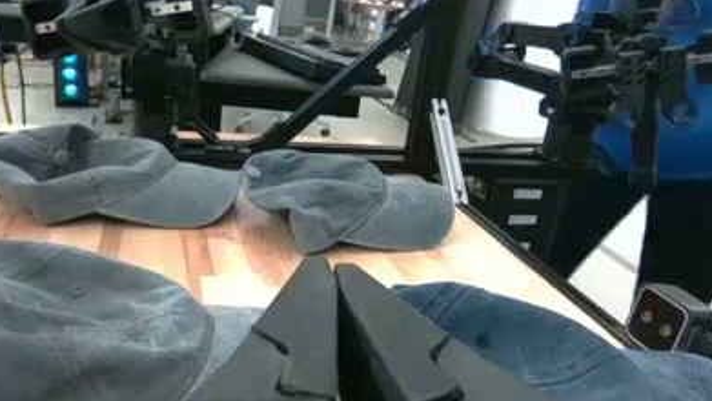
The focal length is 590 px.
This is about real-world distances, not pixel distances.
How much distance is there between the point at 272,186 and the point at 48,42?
0.27 m

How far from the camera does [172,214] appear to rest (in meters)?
0.57

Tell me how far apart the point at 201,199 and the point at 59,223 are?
14.0 centimetres

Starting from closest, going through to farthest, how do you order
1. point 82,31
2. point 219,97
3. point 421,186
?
point 82,31, point 421,186, point 219,97

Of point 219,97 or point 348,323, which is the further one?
point 219,97

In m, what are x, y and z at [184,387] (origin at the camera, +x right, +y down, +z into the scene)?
(-0.089, 0.096, 0.298)

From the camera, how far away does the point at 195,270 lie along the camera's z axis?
50.2 cm

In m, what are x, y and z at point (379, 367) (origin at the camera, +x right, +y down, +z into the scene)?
(0.003, 0.020, 0.074)

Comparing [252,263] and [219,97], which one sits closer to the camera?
[252,263]

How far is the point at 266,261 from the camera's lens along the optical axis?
1.761ft

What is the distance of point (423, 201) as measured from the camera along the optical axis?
621 mm

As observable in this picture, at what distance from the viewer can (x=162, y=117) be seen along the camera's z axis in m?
0.72

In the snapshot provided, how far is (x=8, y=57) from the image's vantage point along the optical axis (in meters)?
1.06

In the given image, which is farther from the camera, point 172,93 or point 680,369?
point 172,93

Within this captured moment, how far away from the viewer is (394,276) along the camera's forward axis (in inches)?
21.29

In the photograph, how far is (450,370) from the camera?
0.223 ft

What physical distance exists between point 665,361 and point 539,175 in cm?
59.6

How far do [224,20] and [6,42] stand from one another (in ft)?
1.44

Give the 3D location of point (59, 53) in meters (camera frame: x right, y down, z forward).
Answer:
(-0.300, -0.148, 0.559)

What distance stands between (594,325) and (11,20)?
1.04 m

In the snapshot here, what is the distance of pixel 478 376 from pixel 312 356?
1.9 cm

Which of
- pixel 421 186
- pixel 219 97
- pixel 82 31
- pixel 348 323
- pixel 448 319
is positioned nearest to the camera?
pixel 348 323

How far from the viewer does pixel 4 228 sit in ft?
1.69
